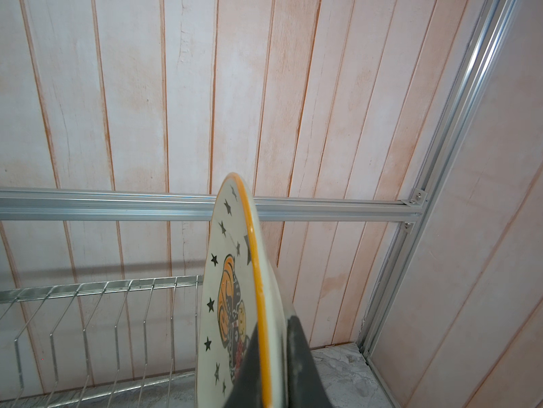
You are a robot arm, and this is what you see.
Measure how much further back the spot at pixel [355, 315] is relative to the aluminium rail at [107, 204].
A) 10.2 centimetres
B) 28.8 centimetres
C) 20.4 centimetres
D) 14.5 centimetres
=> B) 28.8 centimetres
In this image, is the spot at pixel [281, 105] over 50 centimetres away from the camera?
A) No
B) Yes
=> A) No
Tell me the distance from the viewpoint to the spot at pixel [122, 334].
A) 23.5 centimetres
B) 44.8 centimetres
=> B) 44.8 centimetres
